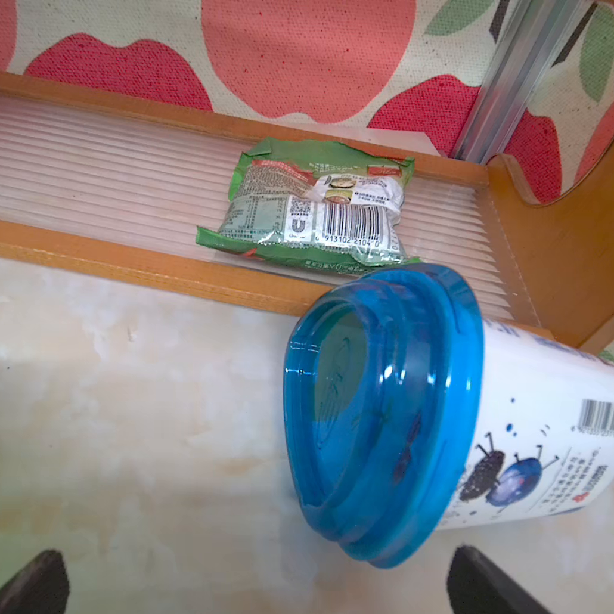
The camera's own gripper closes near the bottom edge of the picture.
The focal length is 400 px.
**Please report the distance between the fingertips and the green packet.**
0.204 metres.

